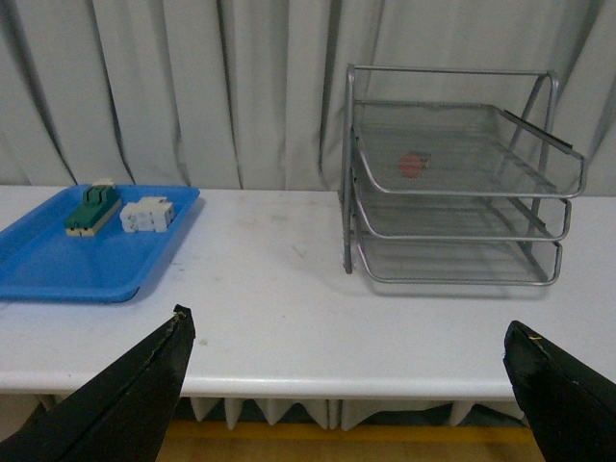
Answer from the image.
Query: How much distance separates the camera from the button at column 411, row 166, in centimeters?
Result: 66.7 cm
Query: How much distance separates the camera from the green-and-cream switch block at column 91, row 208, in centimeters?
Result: 64.0 cm
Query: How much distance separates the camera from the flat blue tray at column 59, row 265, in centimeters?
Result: 56.0 cm
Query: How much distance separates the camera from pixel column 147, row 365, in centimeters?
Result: 7.7 cm
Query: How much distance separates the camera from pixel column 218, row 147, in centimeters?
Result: 72.5 cm
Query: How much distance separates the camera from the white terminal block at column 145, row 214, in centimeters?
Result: 61.8 cm
